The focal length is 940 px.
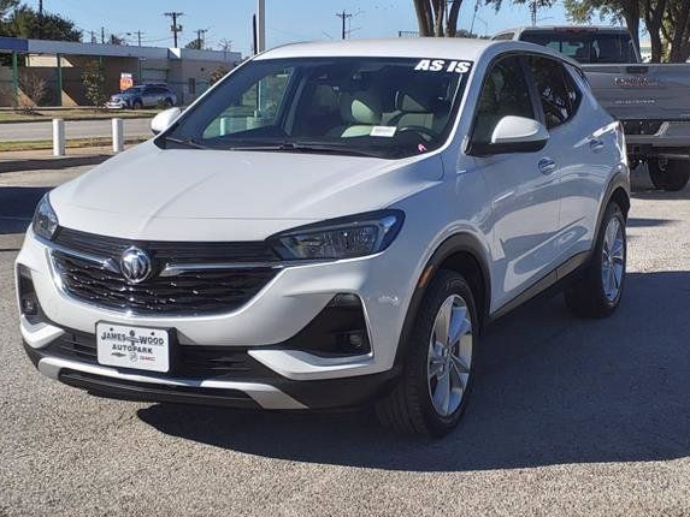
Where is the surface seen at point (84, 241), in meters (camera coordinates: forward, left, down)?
(3.90, 1.07, -0.07)

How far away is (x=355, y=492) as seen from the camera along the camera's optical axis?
382cm

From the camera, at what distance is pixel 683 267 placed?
8.19 meters

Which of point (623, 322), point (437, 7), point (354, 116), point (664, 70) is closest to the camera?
point (354, 116)

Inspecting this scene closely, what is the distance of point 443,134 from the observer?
15.0 ft

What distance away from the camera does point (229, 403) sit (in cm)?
374

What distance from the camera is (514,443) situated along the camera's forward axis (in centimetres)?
432

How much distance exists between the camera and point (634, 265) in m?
8.34

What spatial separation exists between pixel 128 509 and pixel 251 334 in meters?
0.84

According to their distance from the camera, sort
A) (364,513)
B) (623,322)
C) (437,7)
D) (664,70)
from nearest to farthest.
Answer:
(364,513)
(623,322)
(664,70)
(437,7)

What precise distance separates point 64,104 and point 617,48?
5461 cm

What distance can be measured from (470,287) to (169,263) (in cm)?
155

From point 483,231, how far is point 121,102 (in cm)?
5200

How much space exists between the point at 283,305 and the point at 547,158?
92.5 inches

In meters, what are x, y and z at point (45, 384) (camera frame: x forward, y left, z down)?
(5.11, 1.63, 0.68)

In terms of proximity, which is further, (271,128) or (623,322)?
(623,322)

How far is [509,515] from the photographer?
11.9 ft

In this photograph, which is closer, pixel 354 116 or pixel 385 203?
pixel 385 203

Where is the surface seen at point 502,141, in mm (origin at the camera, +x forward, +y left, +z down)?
(4535, -760, -566)

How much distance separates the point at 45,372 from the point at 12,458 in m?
0.42

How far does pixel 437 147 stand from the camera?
446cm

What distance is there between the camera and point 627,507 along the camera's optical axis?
12.1 ft
